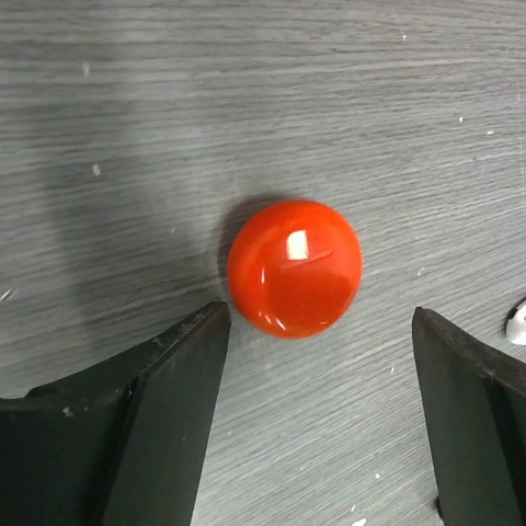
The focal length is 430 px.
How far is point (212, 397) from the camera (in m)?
0.127
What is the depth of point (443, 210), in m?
0.200
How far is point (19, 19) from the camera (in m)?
0.108
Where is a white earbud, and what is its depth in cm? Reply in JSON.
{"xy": [523, 333], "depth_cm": 23.6}
